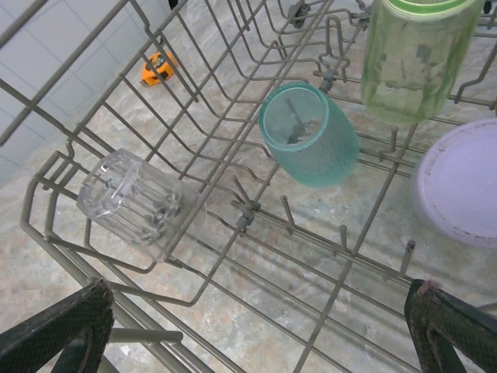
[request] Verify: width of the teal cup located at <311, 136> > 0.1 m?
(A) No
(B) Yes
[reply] A
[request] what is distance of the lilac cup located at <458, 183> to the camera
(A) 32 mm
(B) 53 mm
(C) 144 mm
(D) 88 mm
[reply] C
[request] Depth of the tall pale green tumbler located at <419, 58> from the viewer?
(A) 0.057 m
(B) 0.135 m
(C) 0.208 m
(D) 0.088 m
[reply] C
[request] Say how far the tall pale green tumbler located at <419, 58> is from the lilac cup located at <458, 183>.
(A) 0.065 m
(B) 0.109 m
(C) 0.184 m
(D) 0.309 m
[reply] B
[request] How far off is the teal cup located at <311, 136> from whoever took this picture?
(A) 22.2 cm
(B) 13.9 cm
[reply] A
